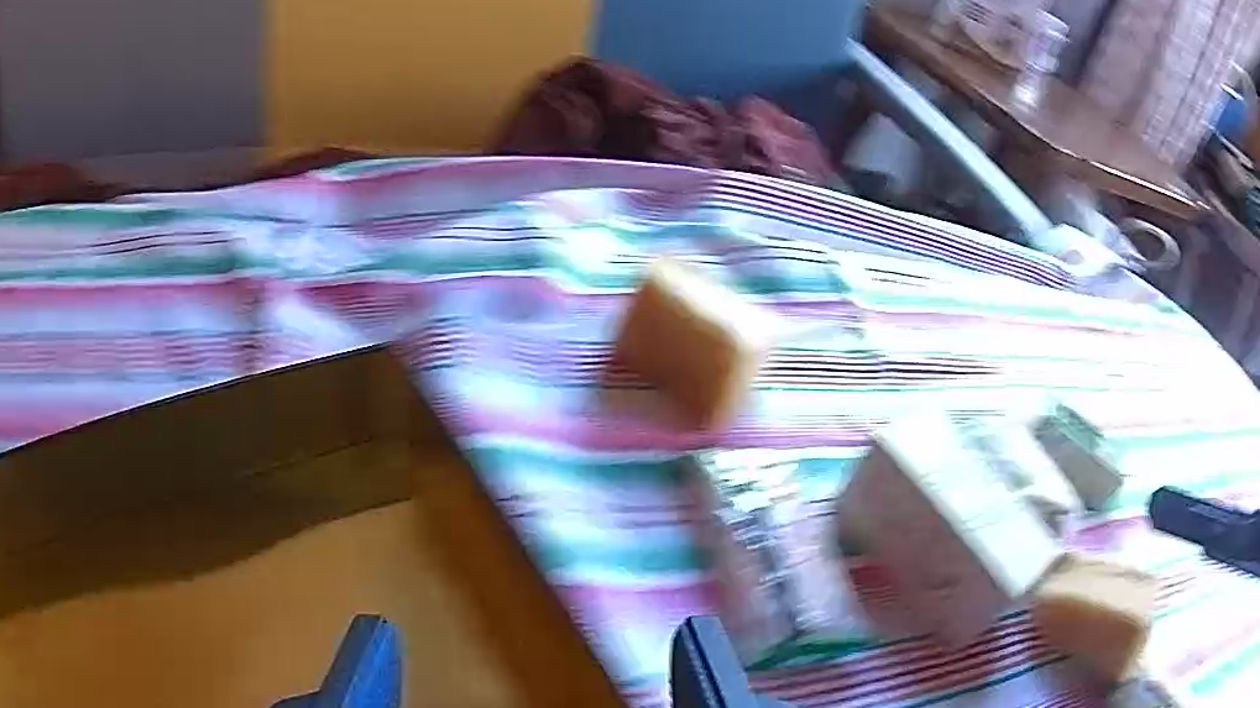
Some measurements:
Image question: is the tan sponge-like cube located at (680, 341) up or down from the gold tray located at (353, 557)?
up
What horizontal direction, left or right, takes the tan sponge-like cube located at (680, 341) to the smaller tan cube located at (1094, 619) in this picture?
right
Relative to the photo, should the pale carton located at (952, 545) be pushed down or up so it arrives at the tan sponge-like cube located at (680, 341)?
up
